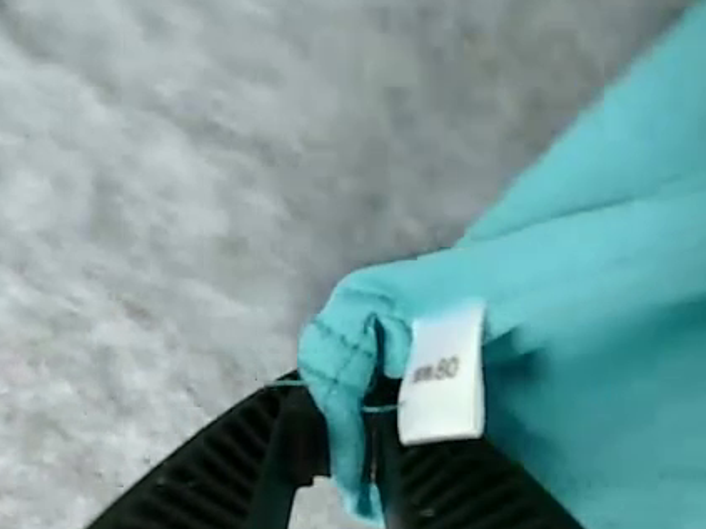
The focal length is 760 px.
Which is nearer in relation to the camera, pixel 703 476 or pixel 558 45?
pixel 558 45

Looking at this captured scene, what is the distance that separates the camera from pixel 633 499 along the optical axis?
0.440 ft

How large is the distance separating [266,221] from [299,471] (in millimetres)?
39

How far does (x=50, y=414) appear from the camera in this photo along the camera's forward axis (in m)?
0.131

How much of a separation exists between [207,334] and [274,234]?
22mm

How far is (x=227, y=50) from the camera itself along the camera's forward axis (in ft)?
0.306

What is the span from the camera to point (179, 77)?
0.313ft

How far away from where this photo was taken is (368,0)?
0.089 m

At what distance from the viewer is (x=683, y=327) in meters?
0.116

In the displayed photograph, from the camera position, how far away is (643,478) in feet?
0.432

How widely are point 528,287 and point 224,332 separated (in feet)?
0.154

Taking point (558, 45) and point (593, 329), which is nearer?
point (558, 45)

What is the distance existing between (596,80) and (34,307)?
3.47 inches

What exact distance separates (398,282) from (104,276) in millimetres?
44

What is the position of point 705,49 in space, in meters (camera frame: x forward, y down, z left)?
(0.091, -0.026, -0.042)

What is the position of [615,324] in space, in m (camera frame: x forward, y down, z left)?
(0.116, 0.009, -0.040)

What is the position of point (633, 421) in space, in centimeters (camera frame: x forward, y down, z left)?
(12.6, 2.6, -4.7)

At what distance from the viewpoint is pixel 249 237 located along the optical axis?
0.355 ft

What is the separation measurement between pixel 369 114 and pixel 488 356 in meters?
0.046

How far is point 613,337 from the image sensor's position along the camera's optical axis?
118 millimetres
